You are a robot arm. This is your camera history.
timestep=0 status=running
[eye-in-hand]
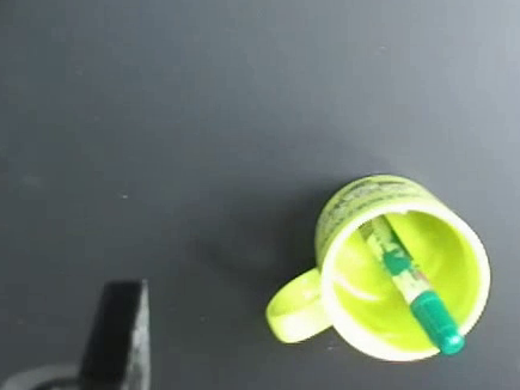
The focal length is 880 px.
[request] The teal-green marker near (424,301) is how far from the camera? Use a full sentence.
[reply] The teal-green marker near (424,301) appears at a camera distance of 46.7 centimeters.
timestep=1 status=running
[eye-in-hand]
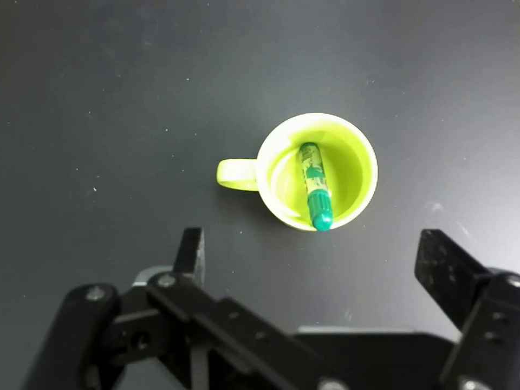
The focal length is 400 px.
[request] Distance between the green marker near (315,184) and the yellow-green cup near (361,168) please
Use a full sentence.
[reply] The distance separating the green marker near (315,184) and the yellow-green cup near (361,168) is roughly 3.6 centimeters.
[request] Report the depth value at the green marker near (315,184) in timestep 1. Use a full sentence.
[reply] The distance from the camera to the green marker near (315,184) in timestep 1 is 30.4 centimeters.
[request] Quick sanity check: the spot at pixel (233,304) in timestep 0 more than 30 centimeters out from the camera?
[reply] Yes.
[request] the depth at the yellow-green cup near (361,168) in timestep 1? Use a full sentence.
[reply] The range from the camera to the yellow-green cup near (361,168) in timestep 1 is 30.5 centimeters.
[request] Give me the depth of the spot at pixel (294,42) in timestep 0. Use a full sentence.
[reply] The distance between the lens and the spot at pixel (294,42) in timestep 0 is 53.4 centimeters.
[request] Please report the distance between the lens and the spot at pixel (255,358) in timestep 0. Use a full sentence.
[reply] The camera is separated from the spot at pixel (255,358) in timestep 0 by 57.2 centimeters.
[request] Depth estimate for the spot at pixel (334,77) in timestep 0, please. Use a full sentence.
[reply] By my estimate, the spot at pixel (334,77) in timestep 0 is 53.7 centimeters from the camera.
